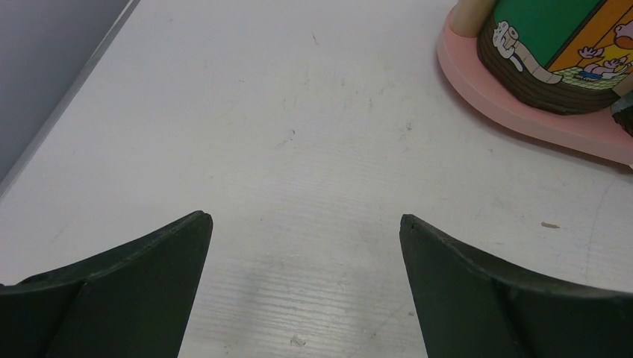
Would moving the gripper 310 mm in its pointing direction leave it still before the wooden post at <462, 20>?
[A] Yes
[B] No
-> [B] No
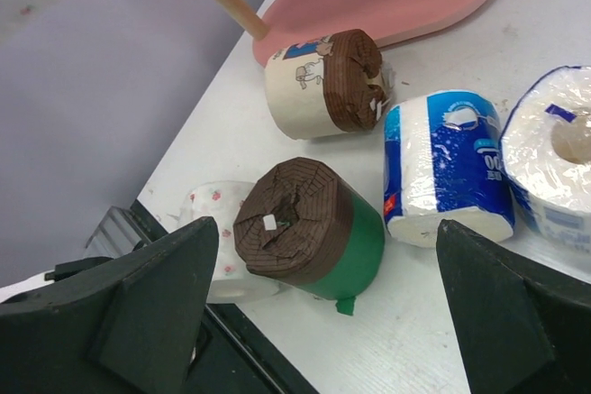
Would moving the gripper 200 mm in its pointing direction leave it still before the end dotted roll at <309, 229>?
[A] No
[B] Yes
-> [A] No
